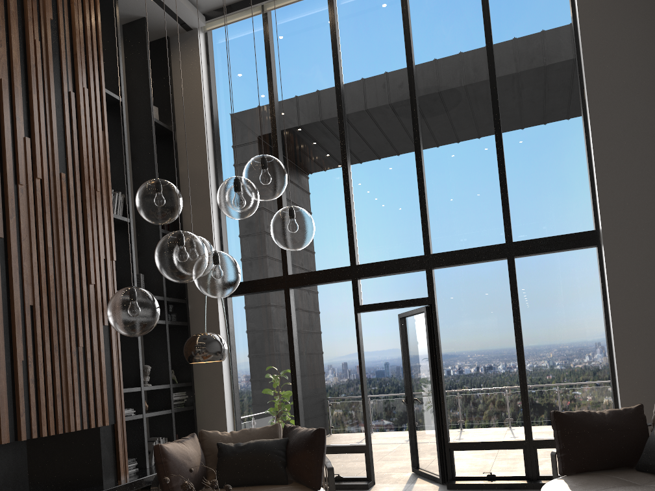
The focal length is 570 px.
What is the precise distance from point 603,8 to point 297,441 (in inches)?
199

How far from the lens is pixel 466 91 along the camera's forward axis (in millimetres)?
6559

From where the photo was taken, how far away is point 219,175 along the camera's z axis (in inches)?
293

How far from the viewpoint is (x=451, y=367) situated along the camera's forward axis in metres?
6.07

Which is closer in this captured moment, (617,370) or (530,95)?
(617,370)

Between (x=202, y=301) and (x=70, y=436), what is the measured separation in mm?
2402

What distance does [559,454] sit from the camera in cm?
424

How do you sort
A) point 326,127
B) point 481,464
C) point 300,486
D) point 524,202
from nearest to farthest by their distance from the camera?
point 300,486 < point 481,464 < point 524,202 < point 326,127

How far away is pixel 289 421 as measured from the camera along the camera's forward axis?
6.62 metres

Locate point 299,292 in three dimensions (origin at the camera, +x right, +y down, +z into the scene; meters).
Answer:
(-0.34, 0.57, 6.85)

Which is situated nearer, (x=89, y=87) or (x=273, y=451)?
(x=273, y=451)

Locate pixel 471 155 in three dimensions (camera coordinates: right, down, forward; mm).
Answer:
(1566, -954, 6411)

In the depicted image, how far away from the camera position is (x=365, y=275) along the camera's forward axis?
6488 mm

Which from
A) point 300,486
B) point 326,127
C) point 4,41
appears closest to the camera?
point 300,486

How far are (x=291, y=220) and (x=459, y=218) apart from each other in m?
3.74

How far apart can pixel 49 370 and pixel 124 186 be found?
243 centimetres

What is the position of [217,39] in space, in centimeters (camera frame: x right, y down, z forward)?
(-141, -261, 785)

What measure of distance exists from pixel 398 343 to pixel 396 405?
43.6ft

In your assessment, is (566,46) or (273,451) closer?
(273,451)

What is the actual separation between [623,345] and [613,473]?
1.62m

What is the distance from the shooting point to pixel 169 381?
642 centimetres

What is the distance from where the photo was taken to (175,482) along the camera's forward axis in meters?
4.24

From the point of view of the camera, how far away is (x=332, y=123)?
7073 mm
